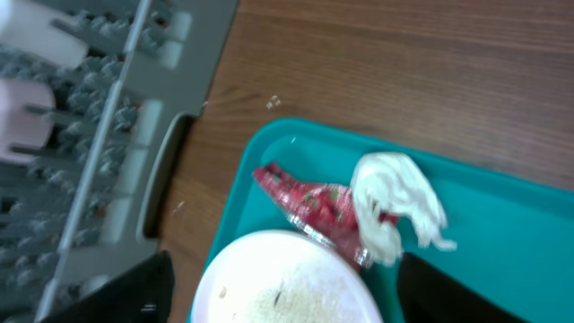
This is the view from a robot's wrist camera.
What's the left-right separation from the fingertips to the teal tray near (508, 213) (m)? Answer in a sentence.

The lateral move that lines the hand up with the teal tray is 0.169 m to the right.

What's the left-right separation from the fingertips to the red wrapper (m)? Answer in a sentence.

The lateral move that lines the hand up with the red wrapper is 0.027 m to the right.

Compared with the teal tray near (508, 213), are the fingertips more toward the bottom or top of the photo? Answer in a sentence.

The fingertips are closer to the bottom edge than the teal tray near (508, 213).

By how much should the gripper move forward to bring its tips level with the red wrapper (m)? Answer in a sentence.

The along-axis distance from the fingertips to the red wrapper works out to 0.146 m.

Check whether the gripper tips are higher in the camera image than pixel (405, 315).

Yes.

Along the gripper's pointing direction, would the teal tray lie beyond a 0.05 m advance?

Yes

